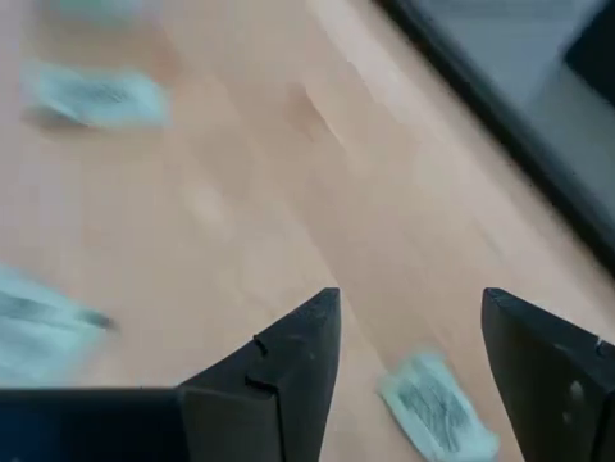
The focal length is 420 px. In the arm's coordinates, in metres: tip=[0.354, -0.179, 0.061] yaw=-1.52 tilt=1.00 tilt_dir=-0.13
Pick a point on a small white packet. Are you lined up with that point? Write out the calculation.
Small white packet: at (426, 399)
Where the gripper would land, going straight down: (343, 384)
Offset right in the picture ~ 0.036 m
Offset up in the picture ~ -0.004 m
Picture right, in the arm's axes = (cos(yaw), sin(yaw)) = (cos(-1.52), sin(-1.52)) = (0.051, -0.999)
Picture up, in the arm's axes = (-sin(yaw), cos(yaw)) = (0.999, 0.051)
Move = offset right * picture right + offset up * picture up = 0.036 * (0.051, -0.999) + (-0.004) * (0.999, 0.051) = (-0.002, -0.036) m
New position = tip + move = (0.354, -0.179) + (-0.002, -0.036) = (0.352, -0.215) m
Length of the move = sqrt((-0.002)**2 + (-0.036)**2) = 0.036 m
Lined up (within 0.02 m)? 0.036 >= 0.02, so no
